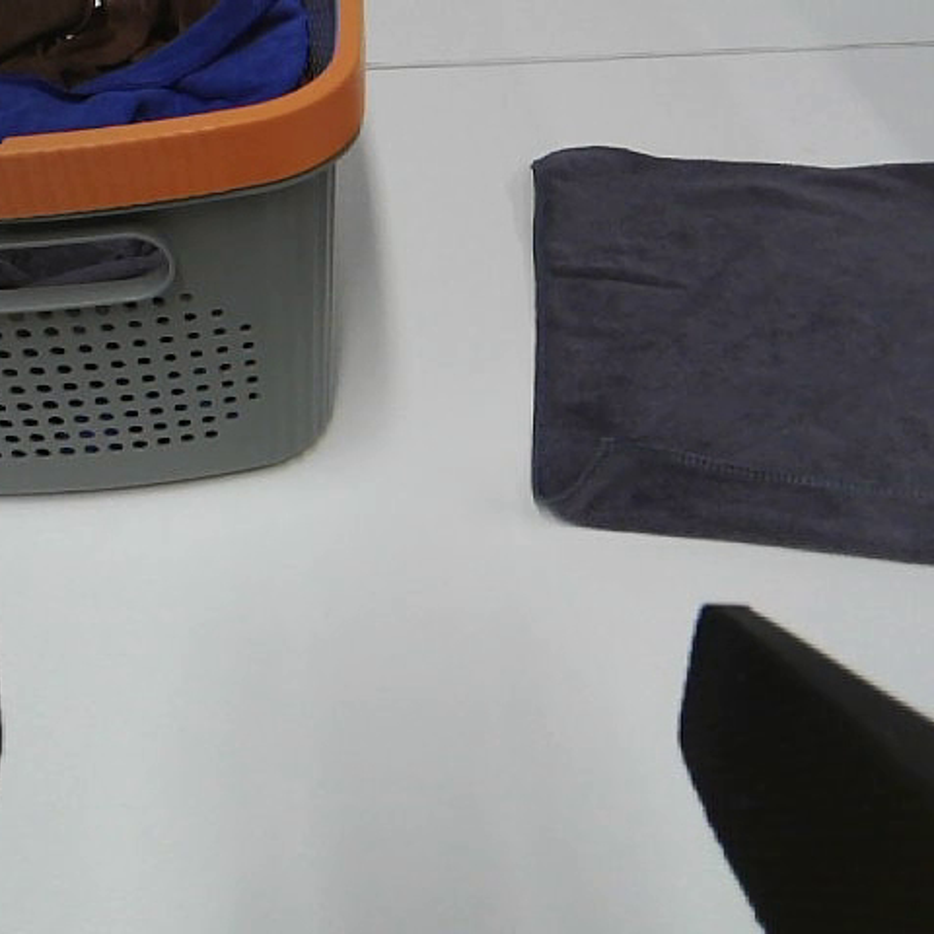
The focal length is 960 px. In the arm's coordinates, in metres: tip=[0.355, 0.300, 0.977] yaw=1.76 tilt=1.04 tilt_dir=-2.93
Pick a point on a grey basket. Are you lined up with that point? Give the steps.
Grey basket: at (185, 370)
Where the gripper would land if lowered vertically: below the picture
Gap right in the picture ≈ -0.063 m
Gap up in the picture ≈ 0.206 m
Picture right, in the arm's axes = (cos(yaw), sin(yaw)) = (cos(1.76), sin(1.76)) = (-0.188, 0.982)
Picture up, in the arm's axes = (-sin(yaw), cos(yaw)) = (-0.982, -0.188)
Move = gap right * picture right + gap up * picture up = -0.063 * (-0.188, 0.982) + 0.206 * (-0.982, -0.188) = (-0.190, -0.101) m
Goal = tip + move = (0.355, 0.300) + (-0.190, -0.101) = (0.165, 0.199) m
Distance to move = sqrt((-0.190)^2 + (-0.101)^2) = 0.215 m
Lined up (within 0.02 m)? 0.215 >= 0.02, so no
